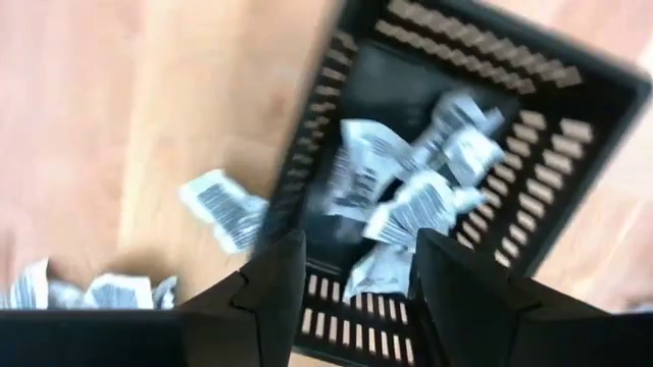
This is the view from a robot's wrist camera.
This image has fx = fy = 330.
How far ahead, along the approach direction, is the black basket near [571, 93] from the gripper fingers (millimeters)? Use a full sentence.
The forward offset of the black basket near [571, 93] from the gripper's fingertips along the approach axis is 45 millimeters.
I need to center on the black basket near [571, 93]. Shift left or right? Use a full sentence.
To reach the black basket near [571, 93], the hand has to go right.
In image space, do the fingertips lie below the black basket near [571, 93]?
Yes.
